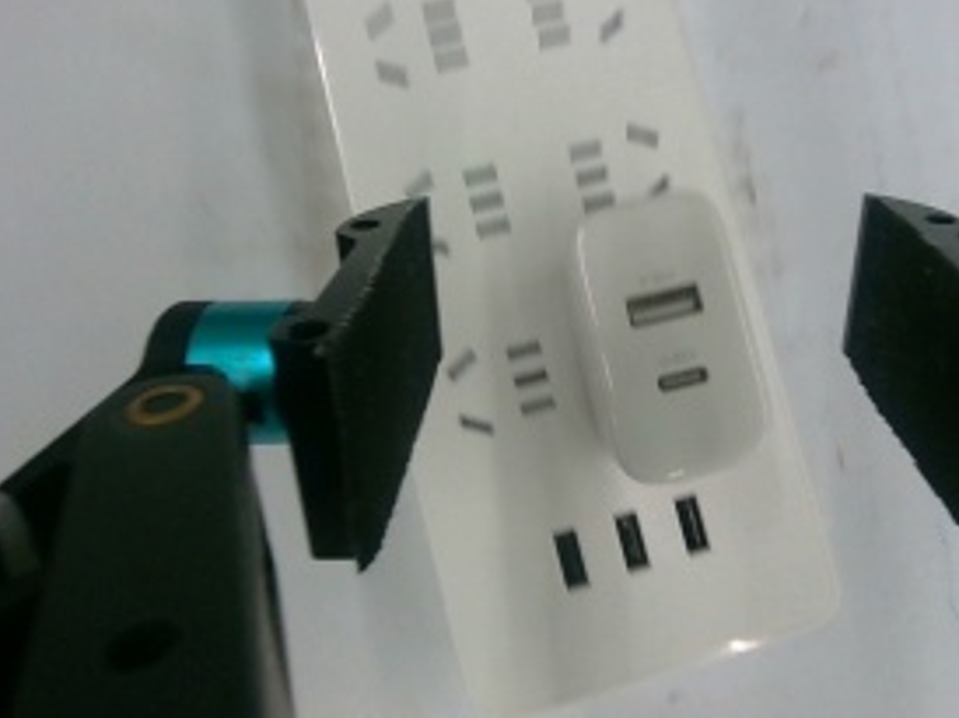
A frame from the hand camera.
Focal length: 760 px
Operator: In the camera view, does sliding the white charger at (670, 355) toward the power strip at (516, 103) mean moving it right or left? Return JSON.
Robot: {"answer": "left"}
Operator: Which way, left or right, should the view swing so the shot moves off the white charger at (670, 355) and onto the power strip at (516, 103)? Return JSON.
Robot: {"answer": "left"}
